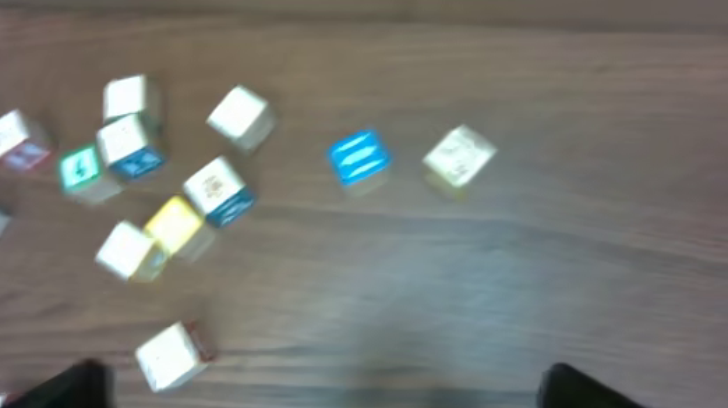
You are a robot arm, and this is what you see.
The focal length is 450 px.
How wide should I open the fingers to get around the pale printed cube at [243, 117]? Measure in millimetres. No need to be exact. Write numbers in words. thirty-nine millimetres
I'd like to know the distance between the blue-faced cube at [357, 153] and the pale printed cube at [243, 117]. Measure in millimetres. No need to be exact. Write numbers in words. eighty-six millimetres
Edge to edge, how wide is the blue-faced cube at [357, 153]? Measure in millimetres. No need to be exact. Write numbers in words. thirty-six millimetres
